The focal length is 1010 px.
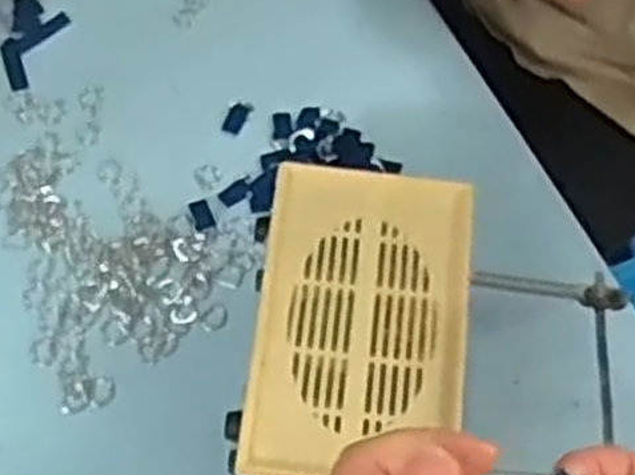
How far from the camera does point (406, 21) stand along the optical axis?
0.746 m

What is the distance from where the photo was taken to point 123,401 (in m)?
0.625

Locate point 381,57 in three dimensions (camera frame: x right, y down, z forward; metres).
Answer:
(0.046, -0.129, 0.733)

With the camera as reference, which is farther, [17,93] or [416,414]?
[17,93]

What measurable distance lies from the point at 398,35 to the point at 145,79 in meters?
0.185

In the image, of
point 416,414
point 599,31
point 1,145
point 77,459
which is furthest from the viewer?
point 599,31

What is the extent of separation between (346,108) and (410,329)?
9.36 inches

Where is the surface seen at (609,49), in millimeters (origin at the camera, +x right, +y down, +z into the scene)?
(255, -164, 893)

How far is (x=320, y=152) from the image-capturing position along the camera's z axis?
69.7cm

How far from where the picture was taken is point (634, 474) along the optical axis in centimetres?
33.7

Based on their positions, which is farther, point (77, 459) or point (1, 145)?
point (1, 145)

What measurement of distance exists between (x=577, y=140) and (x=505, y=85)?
84 millimetres

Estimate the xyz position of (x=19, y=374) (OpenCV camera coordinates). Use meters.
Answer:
(-0.185, 0.085, 0.626)

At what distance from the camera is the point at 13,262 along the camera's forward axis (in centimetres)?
65.9

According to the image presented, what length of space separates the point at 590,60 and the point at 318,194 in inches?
17.42

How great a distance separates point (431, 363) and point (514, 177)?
0.766ft

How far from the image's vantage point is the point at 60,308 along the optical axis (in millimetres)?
647

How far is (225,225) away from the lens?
2.218 feet

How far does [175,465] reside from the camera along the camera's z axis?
613 millimetres

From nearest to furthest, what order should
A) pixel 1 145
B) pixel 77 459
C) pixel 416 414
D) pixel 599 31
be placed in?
pixel 416 414
pixel 77 459
pixel 1 145
pixel 599 31

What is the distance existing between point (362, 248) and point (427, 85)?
221mm

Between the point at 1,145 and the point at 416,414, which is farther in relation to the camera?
the point at 1,145

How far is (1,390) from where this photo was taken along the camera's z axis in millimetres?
620
